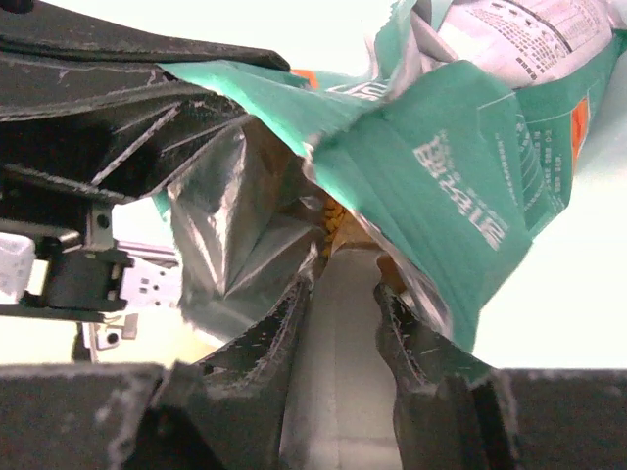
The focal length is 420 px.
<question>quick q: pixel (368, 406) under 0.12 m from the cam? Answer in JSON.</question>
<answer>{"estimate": true}</answer>
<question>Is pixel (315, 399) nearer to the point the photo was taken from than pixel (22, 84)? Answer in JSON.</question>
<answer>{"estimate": true}</answer>
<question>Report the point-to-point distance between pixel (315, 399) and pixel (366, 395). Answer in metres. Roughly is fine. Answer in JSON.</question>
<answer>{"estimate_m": 0.01}</answer>
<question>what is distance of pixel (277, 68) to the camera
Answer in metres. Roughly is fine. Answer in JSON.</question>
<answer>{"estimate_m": 0.15}</answer>
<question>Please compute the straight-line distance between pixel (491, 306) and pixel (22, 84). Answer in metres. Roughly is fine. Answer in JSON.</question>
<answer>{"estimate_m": 0.39}</answer>
